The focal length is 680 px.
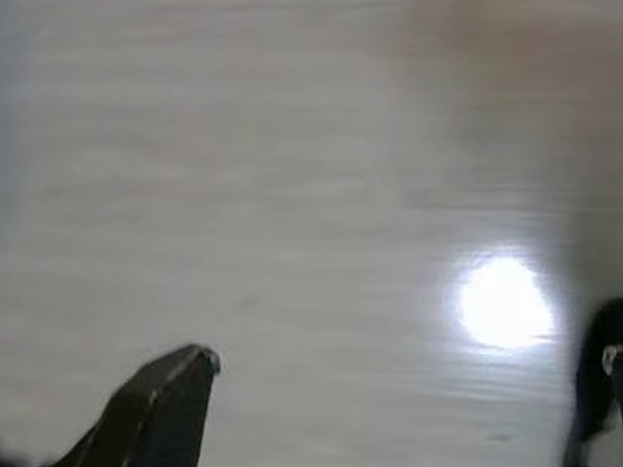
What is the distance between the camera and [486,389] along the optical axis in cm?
61.7

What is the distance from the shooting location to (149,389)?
0.285 feet

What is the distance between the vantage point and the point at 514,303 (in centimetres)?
59.3

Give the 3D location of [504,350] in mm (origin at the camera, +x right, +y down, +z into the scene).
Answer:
(178, 108, 603)

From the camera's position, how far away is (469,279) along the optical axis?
0.60 metres

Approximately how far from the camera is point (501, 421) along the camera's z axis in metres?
0.62

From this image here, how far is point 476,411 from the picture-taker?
627 mm

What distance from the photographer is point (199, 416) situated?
0.11 meters

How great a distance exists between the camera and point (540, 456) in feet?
2.01

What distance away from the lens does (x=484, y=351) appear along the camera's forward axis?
24.00 inches
